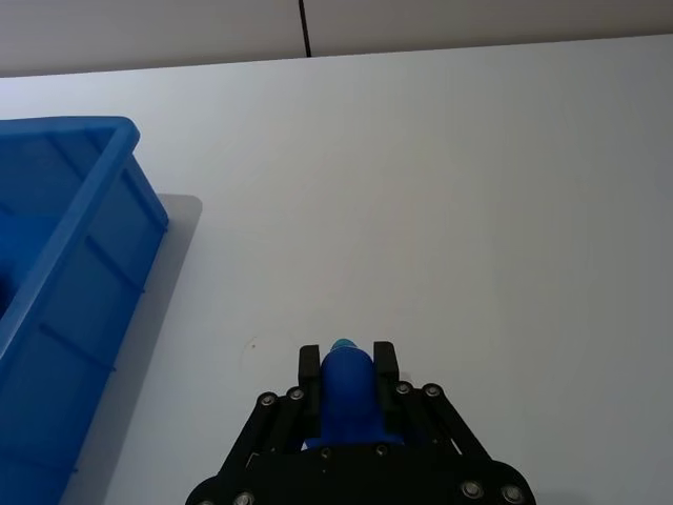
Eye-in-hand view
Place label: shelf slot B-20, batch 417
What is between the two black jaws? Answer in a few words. A rounded blue object
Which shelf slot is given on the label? The shelf slot is B-20.
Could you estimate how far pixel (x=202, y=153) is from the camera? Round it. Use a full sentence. Relative to the camera, pixel (x=202, y=153) sits at a depth of 32 cm.
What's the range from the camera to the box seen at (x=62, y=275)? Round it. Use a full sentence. Relative to the camera, the box seen at (x=62, y=275) sits at a depth of 17 cm.
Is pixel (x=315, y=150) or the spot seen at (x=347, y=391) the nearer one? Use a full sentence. Comparing how far pixel (x=315, y=150) and the spot seen at (x=347, y=391) are from the camera, the nearer is the spot seen at (x=347, y=391).
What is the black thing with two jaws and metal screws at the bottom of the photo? It is a robot gripper.
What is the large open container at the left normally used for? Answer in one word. Storage
